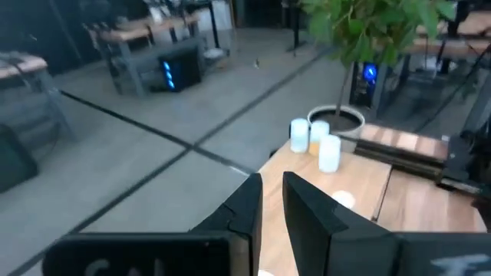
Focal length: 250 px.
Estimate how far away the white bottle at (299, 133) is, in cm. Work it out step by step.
Actual size ≈ 6.6 cm
Opposite edges: (299, 118), (299, 152)
Size in the image = 152 - 118 = 34 px
Depth = focal length · actual size / size in the image = 250 · 6.6 / 34 = 48.5 cm
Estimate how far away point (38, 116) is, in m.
2.326
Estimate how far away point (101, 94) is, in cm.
334.4
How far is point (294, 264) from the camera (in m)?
0.303
